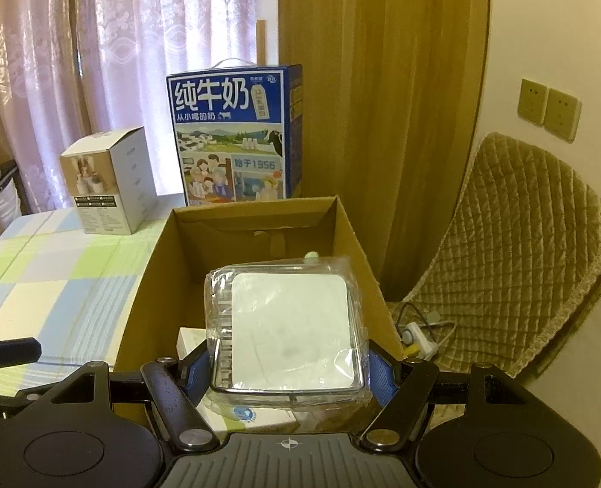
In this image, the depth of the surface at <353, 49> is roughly 0.529 m.
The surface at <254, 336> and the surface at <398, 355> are 0.109 m apart.
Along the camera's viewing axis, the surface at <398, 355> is 0.183 m out.
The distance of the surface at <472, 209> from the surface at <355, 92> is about 0.347 m.
